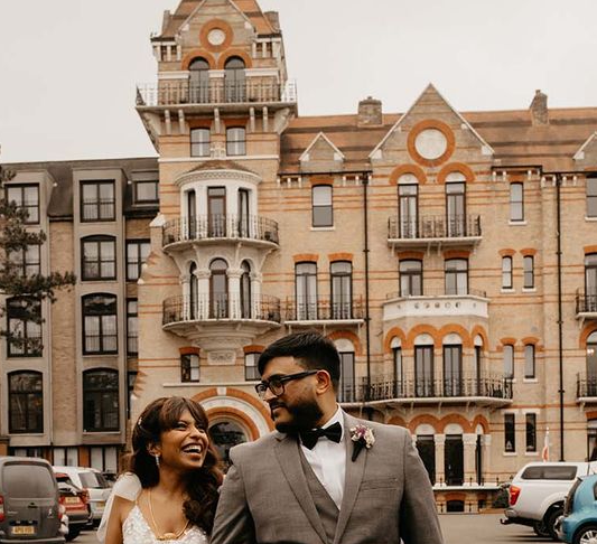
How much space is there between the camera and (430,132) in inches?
2159

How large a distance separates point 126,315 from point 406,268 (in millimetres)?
16507

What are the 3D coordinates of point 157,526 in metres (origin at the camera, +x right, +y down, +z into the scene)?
(-0.62, 1.12, 5.65)

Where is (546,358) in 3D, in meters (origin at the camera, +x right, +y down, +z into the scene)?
(10.24, 3.60, 53.71)

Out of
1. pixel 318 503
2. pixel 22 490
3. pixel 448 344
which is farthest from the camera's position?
pixel 448 344

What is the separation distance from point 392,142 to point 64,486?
29111 mm

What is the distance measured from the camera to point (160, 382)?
5450 cm

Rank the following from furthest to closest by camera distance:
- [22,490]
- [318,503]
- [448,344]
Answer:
[448,344] > [22,490] > [318,503]

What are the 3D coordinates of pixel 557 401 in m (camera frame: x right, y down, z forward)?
(10.65, 5.33, 53.41)

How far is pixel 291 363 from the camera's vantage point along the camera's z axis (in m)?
4.64

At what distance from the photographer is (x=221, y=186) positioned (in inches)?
2113

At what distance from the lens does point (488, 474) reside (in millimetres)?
52381

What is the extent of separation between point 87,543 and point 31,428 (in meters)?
33.6

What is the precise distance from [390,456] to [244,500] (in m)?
0.55

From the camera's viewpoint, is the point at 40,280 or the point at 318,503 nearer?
the point at 318,503

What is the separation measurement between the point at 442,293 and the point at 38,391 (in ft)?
70.1

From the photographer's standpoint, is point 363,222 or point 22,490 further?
point 363,222

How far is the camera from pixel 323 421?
4683mm

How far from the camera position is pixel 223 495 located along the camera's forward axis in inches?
185

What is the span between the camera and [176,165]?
179 ft

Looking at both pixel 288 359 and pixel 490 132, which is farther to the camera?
pixel 490 132

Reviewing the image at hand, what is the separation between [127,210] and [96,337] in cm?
645

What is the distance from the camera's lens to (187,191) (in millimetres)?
54111
